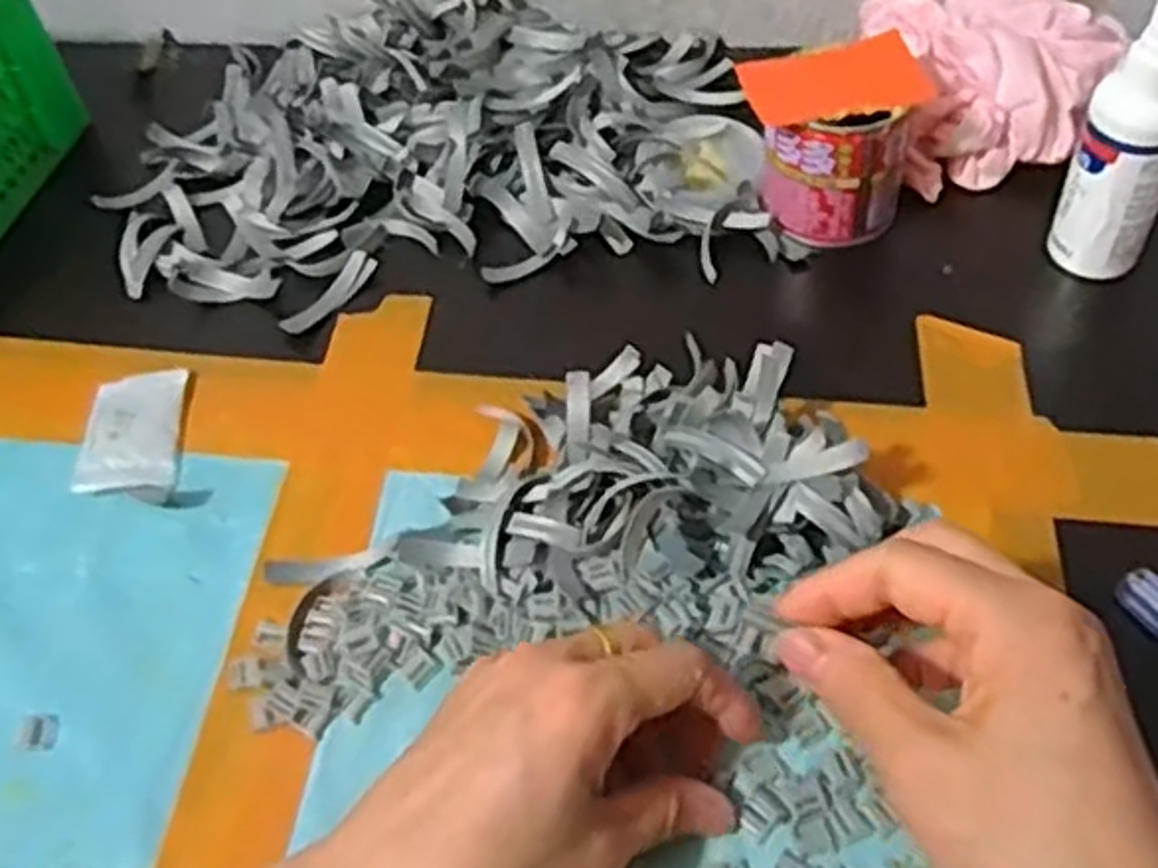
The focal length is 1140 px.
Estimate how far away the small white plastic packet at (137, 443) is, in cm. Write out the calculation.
Endpoints: (148, 372), (148, 502)
True size ≈ 5.6 cm
Size in the image = 502 - 372 = 130 px
Distance = focal length · true size / size in the image = 1140 · 5.6 / 130 = 49.1 cm
